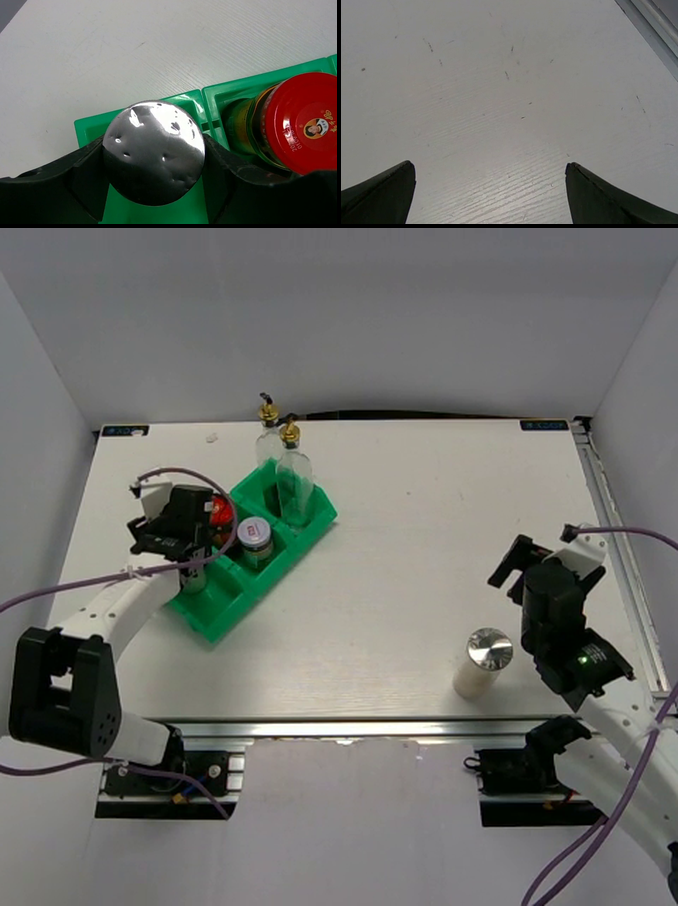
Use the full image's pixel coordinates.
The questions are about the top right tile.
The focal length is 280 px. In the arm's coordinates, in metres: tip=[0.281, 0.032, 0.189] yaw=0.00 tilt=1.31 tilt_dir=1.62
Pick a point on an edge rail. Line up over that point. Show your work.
Edge rail: pixel (662, 34)
Spot straight below the gripper: (527, 216)
Offset right in the image: about 0.203 m
Offset up in the image: about 0.255 m
Image right, in the arm's axes = (cos(yaw), sin(yaw)) = (cos(0.00), sin(0.00)) = (1.000, 0.000)
Image up, in the arm's axes = (-sin(yaw), cos(yaw)) = (0.000, 1.000)
Move = offset right * image right + offset up * image up = 0.203 * (1.000, 0.000) + 0.255 * (0.000, 1.000) = (0.203, 0.255) m
Goal = tip + move = (0.281, 0.032) + (0.203, 0.255) = (0.484, 0.287) m
Length of the move = sqrt(0.203^2 + 0.255^2) = 0.326 m
Lined up before moving (within 0.02 m)? 0.326 >= 0.02, so no
